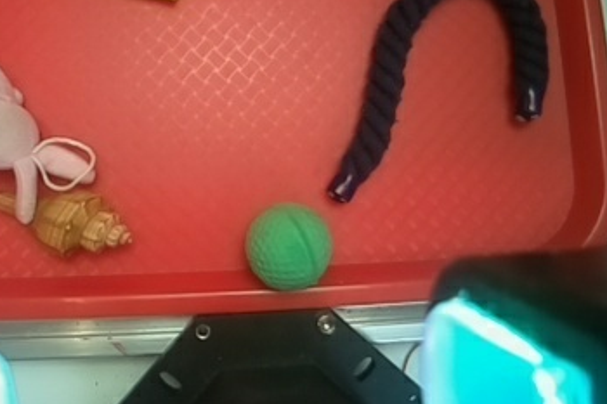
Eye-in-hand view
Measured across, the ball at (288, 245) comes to 4.1 centimeters.
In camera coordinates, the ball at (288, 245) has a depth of 26.7 centimeters.
